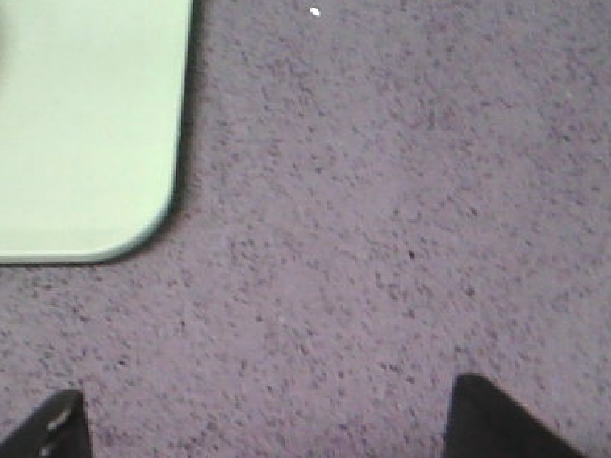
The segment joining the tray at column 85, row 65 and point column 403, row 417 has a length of 0.224 meters.
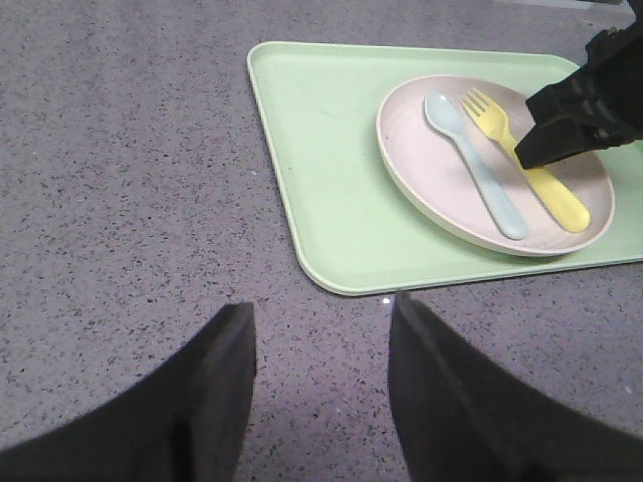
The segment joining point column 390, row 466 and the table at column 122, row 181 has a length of 0.243 meters.
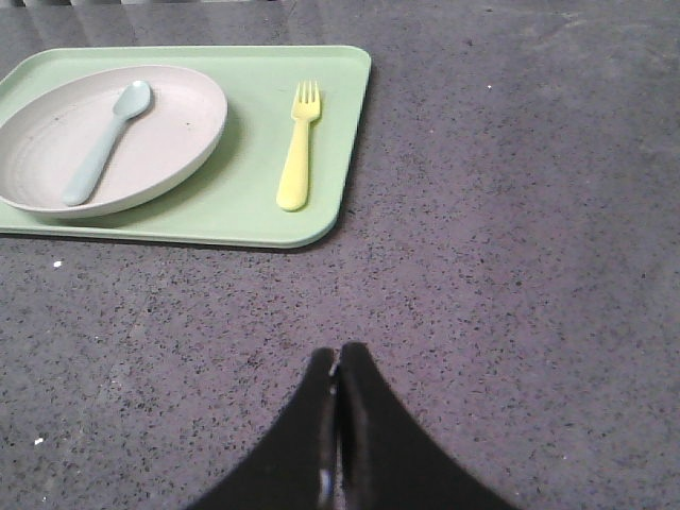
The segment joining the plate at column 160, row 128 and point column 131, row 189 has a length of 0.083 meters.
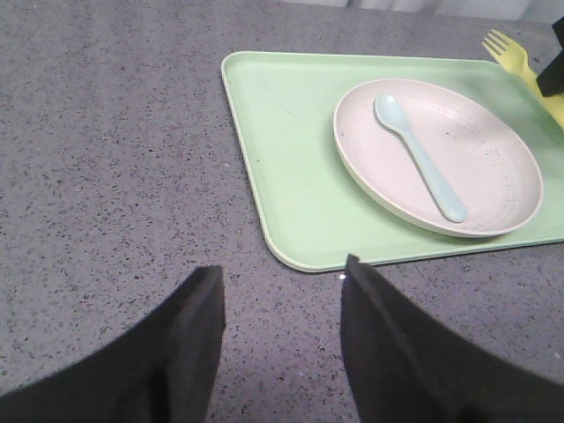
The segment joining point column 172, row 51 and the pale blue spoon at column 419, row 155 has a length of 0.276 meters.
